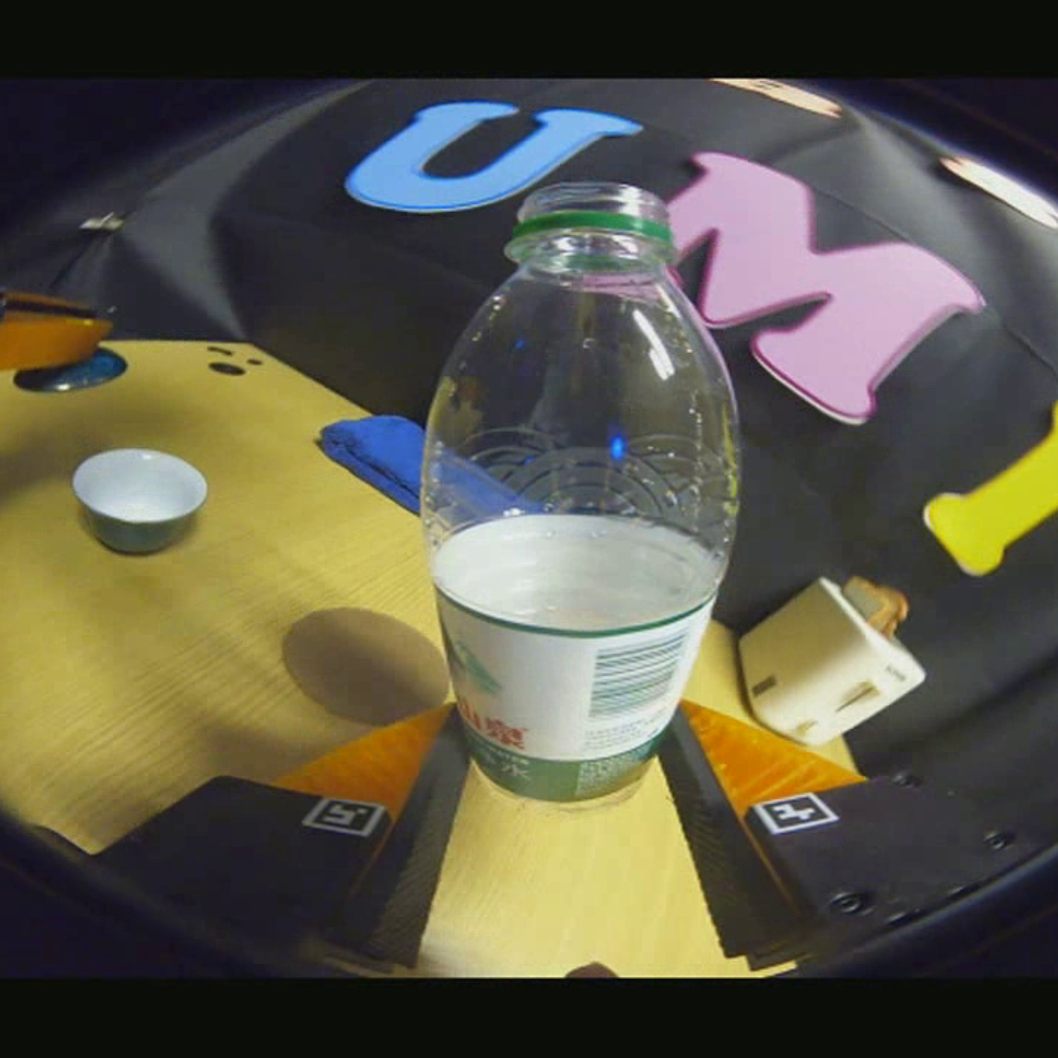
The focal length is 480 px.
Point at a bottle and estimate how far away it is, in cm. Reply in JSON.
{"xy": [582, 457], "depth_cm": 7.9}
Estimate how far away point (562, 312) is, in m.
0.07
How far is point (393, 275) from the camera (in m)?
0.57
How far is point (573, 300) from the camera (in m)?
0.07
